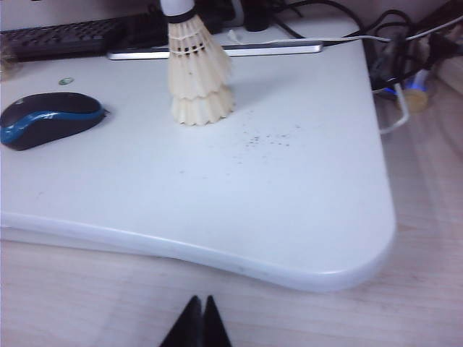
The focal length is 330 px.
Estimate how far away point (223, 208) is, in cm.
22.0
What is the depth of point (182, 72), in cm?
28.7
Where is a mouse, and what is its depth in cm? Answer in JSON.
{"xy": [37, 119], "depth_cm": 30.5}
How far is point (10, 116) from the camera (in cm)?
30.4
